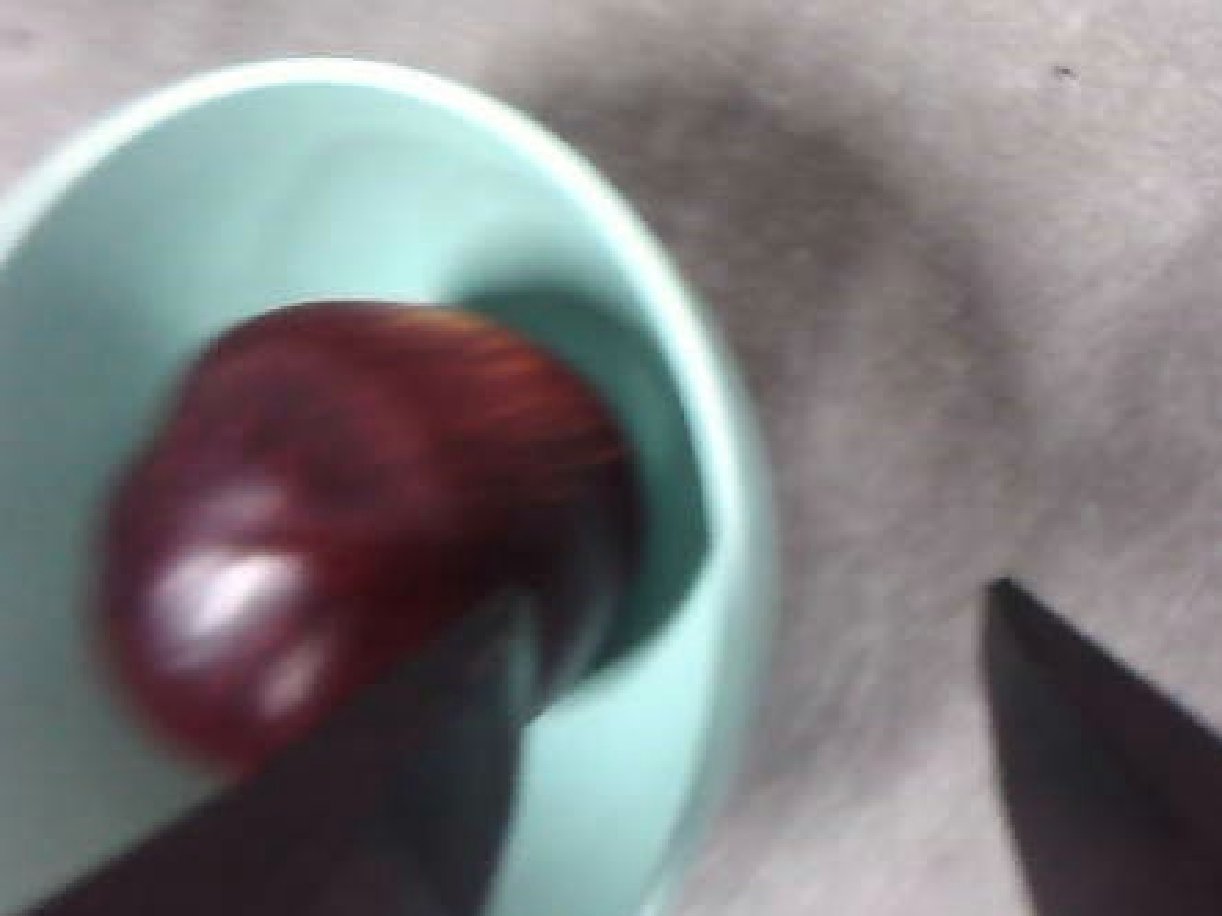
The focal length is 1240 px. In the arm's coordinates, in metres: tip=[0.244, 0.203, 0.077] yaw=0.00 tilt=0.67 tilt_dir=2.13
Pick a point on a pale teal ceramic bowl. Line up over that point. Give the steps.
Pale teal ceramic bowl: at (260, 186)
Going straight down, the gripper lands at: (760, 626)
Gap right in the picture ~ -0.076 m
Gap up in the picture ~ 0.055 m
Picture right, in the arm's axes = (cos(yaw), sin(yaw)) = (cos(0.00), sin(0.00)) = (1.000, 0.000)
Picture up, in the arm's axes = (-sin(yaw), cos(yaw)) = (0.000, 1.000)
Move = gap right * picture right + gap up * picture up = -0.076 * (1.000, 0.000) + 0.055 * (0.000, 1.000) = (-0.076, 0.055) m
Target = tip + move = (0.244, 0.203) + (-0.076, 0.055) = (0.168, 0.258) m
Distance to move = sqrt((-0.076)**2 + 0.055**2) = 0.094 m
Lined up before moving (within 0.02 m)? 0.094 >= 0.02, so no
